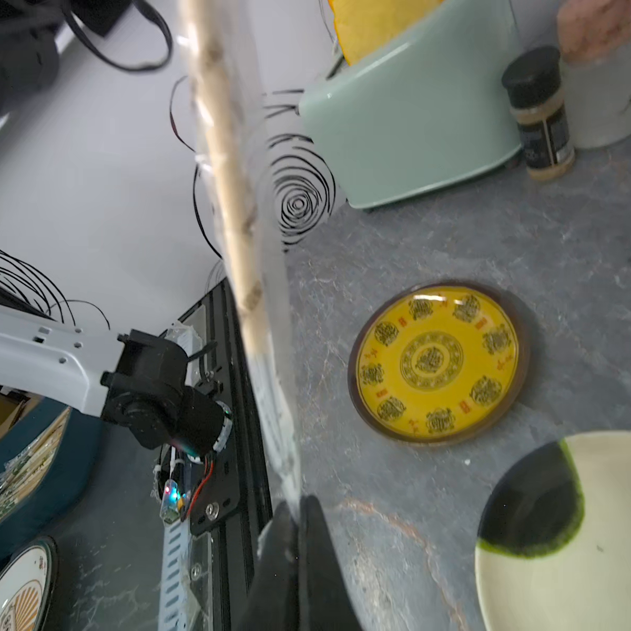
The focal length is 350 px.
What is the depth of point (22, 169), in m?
0.52
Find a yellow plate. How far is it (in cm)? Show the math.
Location: (440, 353)
Endpoints: (351, 394), (522, 334)
Size in the image = √((522 − 351)² + (394 − 334)²) = 181 px
True size ≈ 14.5 cm
Depth = focal length × true size ÷ size in the image = 350 × 14.5 ÷ 181 = 28.0 cm
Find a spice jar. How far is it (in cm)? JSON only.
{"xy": [532, 77], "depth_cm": 28.2}
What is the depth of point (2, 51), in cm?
16.3
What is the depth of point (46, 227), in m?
0.57
